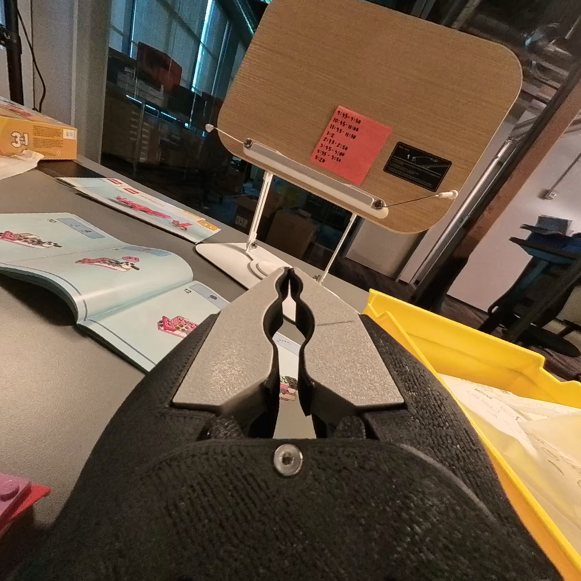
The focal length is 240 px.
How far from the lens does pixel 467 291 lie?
14.264 feet

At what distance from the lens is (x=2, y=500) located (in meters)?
0.090

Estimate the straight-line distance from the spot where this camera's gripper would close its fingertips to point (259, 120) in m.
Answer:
0.295

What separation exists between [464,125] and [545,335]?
2.650 metres

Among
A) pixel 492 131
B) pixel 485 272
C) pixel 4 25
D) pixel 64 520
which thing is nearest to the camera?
pixel 64 520

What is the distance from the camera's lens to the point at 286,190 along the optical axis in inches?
168.15

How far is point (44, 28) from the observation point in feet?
7.300

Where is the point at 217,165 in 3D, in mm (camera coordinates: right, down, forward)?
(-1148, -1948, 3813)

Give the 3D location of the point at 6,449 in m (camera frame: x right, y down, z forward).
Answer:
(-0.131, 0.074, 0.113)

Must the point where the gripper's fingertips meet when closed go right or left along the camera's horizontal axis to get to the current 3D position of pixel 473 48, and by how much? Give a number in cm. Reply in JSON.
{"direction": "right", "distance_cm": 21.4}

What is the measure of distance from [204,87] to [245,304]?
5660 millimetres

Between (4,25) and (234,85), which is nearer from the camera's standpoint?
(234,85)

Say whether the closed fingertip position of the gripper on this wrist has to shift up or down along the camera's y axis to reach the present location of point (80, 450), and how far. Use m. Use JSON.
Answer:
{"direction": "down", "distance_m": 0.094}

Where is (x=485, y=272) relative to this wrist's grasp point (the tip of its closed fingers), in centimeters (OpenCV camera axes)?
(335.3, -29.0, 403.1)

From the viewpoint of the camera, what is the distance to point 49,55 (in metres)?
2.299

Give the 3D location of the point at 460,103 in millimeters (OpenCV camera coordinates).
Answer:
(203, -224, 291)

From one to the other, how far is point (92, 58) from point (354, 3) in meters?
3.607

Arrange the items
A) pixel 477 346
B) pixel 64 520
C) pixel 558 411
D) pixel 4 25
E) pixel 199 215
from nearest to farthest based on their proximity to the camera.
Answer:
pixel 64 520 < pixel 558 411 < pixel 477 346 < pixel 199 215 < pixel 4 25

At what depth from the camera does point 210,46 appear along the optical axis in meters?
4.278

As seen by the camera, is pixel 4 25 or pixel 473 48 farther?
pixel 4 25

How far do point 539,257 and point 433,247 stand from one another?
208.8 cm

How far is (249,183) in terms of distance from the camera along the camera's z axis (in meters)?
4.508

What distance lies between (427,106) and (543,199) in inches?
209.24

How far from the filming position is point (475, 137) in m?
0.289

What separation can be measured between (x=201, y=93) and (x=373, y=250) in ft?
12.401

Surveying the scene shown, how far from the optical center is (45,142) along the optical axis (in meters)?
0.421

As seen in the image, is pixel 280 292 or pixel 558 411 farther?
pixel 558 411
